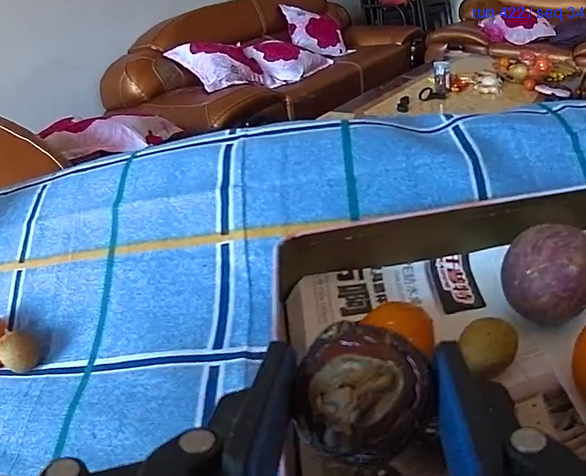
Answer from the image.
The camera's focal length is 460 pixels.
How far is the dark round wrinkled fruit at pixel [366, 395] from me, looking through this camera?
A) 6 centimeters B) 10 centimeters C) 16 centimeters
B)

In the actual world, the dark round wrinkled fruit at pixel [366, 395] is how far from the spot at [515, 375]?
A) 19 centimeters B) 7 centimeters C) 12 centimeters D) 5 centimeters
C)

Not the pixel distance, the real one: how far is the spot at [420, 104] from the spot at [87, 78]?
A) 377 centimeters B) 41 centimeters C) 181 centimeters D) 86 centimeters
C)

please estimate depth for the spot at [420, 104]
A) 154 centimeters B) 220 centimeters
A)

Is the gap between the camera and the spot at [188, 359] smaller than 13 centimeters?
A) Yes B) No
B)

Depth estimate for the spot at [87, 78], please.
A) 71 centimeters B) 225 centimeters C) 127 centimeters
B)

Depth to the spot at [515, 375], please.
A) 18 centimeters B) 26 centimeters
A)

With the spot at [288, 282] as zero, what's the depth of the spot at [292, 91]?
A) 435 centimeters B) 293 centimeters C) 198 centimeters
C)

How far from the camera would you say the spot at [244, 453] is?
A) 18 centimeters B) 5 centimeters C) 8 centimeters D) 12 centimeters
C)

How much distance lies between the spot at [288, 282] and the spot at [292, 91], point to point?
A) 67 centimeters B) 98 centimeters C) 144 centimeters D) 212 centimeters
D)

